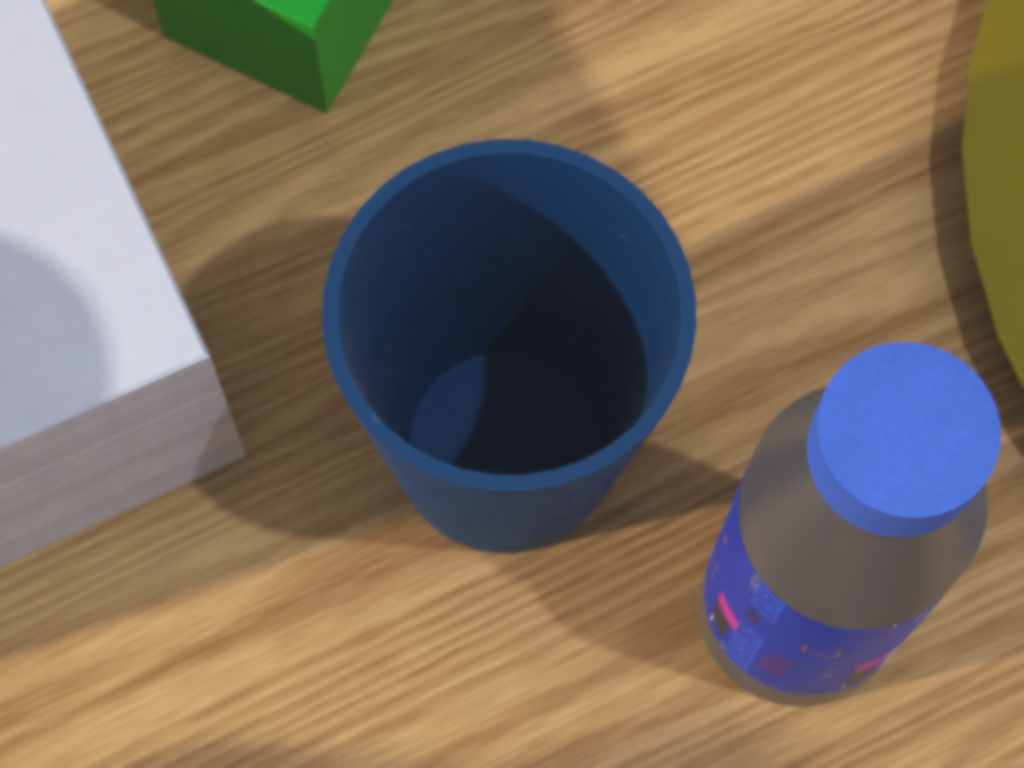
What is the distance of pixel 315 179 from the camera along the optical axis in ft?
1.715

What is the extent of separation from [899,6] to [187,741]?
24.3 cm

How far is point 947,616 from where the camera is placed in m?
0.492

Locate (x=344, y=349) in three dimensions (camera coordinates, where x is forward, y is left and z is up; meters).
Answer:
(0.416, 0.031, 0.006)

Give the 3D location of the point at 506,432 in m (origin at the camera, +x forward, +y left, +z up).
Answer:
(0.500, 0.001, -0.011)

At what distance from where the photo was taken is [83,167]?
44.5 centimetres

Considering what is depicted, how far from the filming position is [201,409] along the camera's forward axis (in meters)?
0.459

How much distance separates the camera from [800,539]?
1.269ft

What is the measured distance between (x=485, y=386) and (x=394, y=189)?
3.53 inches

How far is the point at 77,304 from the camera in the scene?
1.432 ft

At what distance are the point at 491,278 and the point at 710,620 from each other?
0.087 meters

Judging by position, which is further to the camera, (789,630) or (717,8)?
(717,8)

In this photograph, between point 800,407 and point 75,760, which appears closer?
point 800,407

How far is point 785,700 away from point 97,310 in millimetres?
169

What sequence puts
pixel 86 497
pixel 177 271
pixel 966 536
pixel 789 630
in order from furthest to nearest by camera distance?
1. pixel 177 271
2. pixel 86 497
3. pixel 789 630
4. pixel 966 536

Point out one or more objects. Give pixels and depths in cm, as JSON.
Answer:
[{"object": "bottle", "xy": [850, 524], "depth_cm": 37.5}]

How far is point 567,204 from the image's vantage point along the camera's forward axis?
43.9 cm

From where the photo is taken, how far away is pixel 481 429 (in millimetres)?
500
